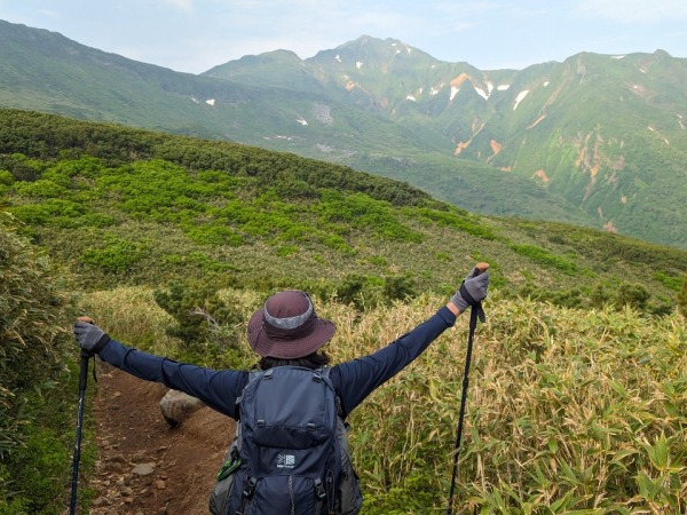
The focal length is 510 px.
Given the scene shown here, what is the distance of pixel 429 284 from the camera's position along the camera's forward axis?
31.5 m

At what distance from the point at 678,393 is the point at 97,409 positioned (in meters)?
8.17

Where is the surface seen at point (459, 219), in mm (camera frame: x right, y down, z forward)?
(11400, -3753, 49294)

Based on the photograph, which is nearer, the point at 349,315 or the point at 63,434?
the point at 63,434

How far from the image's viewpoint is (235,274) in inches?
1111

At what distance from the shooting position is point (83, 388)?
11.9ft

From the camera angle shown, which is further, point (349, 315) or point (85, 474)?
point (349, 315)

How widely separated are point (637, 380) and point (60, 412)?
6.59 meters

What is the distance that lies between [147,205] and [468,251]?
2474 cm

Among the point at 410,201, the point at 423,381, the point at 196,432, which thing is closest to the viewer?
the point at 423,381

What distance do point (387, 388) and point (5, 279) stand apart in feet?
12.4

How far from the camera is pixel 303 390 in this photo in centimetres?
254

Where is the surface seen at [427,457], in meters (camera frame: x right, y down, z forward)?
(0.76, 1.80, 4.56)

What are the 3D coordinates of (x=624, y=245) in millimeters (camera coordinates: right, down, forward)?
(34768, -1493, 60665)

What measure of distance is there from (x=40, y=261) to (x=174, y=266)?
78.6 feet

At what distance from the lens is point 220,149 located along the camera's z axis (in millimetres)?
54095

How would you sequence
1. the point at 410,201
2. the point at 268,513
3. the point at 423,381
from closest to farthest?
the point at 268,513, the point at 423,381, the point at 410,201

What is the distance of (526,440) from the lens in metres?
3.50

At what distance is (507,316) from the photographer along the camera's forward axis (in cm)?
601

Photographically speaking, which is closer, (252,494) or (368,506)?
(252,494)

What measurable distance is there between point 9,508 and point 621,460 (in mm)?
4487

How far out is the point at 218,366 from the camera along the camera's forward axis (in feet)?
30.7

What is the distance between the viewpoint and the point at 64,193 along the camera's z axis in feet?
123
